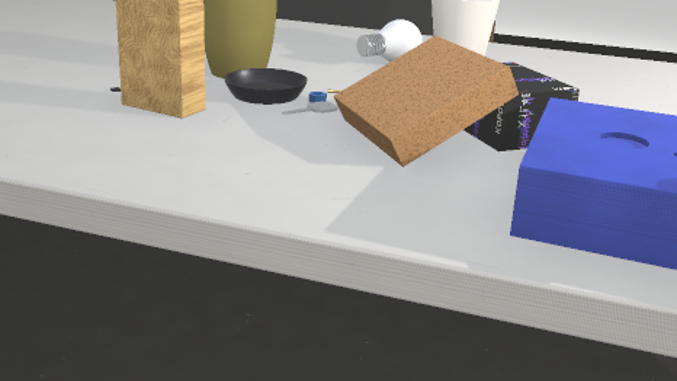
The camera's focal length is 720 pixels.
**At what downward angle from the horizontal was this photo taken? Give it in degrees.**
24

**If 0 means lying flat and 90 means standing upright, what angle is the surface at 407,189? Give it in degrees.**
0

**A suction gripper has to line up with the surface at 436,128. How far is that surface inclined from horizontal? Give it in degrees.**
90

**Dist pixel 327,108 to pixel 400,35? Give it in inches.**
8

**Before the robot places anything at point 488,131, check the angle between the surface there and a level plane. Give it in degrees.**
90

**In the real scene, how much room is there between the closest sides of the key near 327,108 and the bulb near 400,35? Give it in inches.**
6

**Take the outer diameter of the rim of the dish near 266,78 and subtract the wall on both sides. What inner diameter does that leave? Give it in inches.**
3

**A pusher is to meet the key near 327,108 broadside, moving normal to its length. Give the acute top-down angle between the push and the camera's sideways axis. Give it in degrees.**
55

